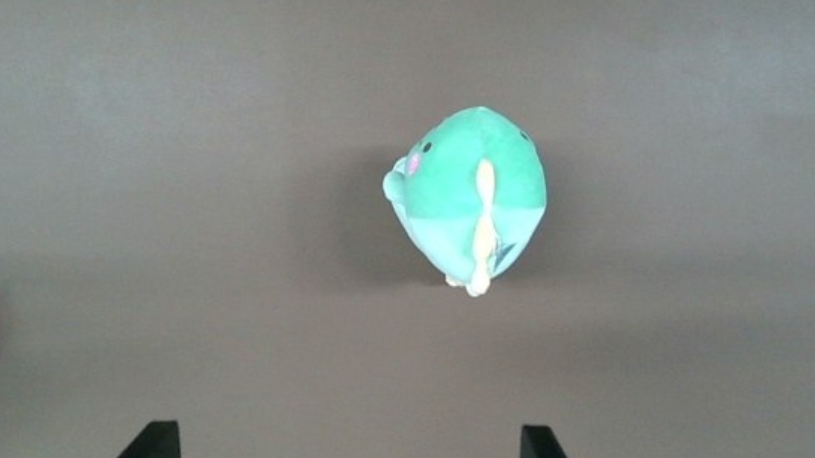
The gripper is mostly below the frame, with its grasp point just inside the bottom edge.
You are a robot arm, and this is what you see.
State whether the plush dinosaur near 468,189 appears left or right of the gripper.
My answer: right.
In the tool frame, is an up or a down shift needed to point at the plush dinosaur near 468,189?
It's up.
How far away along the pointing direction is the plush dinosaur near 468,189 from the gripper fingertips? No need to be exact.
That'd be 23 cm.
